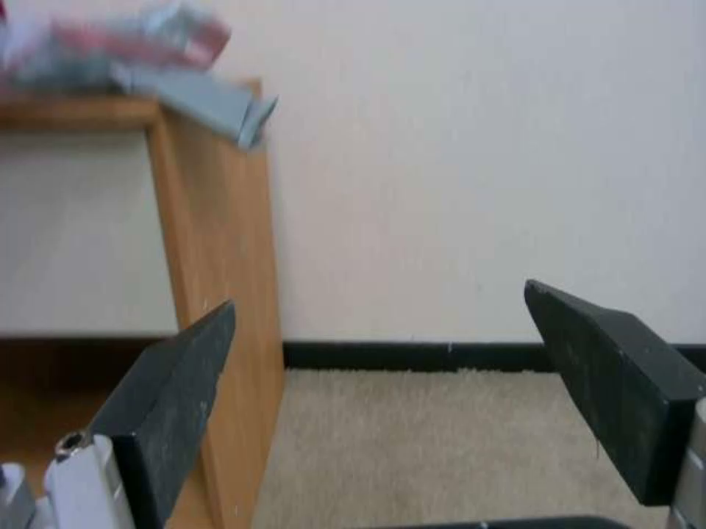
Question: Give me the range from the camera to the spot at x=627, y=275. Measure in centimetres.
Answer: 76.9

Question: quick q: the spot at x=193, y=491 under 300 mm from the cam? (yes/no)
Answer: No.

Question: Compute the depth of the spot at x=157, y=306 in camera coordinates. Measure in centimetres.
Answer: 36.4

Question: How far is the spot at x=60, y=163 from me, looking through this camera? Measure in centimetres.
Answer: 31.7

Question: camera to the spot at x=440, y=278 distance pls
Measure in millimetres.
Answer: 769

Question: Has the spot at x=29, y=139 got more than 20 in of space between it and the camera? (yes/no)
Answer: No.

